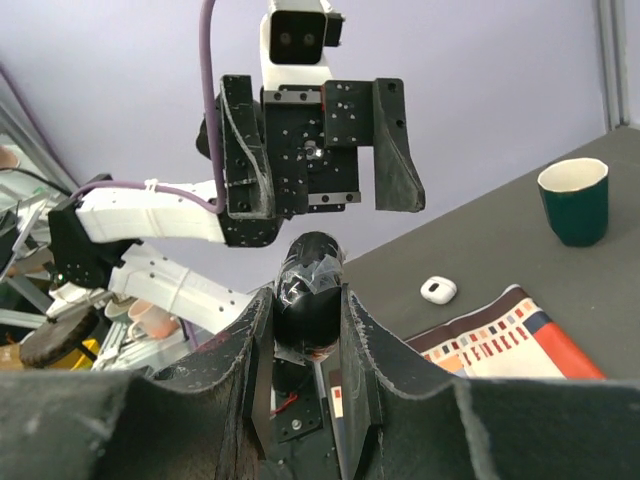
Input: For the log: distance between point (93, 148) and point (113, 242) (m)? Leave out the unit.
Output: 0.320
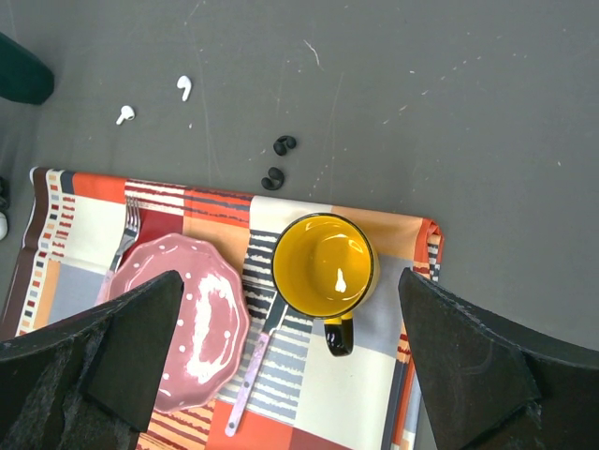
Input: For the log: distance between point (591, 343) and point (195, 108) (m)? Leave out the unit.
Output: 0.493
